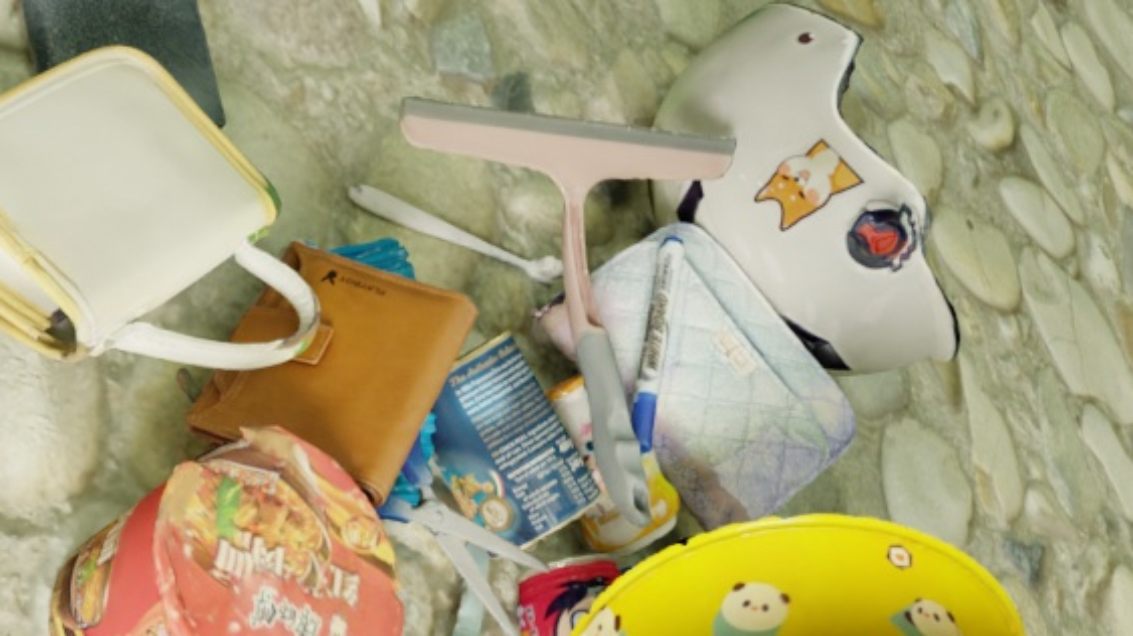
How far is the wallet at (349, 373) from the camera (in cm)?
92.3
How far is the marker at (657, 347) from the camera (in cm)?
111.7
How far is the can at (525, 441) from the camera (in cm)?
104.4
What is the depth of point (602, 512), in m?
1.09
